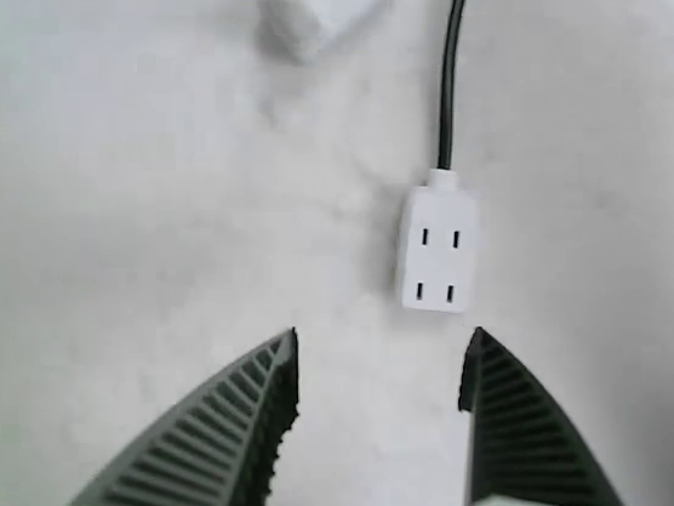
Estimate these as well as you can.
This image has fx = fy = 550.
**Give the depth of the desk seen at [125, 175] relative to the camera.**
approx. 9.2 inches

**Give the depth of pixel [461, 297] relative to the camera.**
approx. 9.0 inches

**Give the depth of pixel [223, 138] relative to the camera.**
approx. 8.9 inches

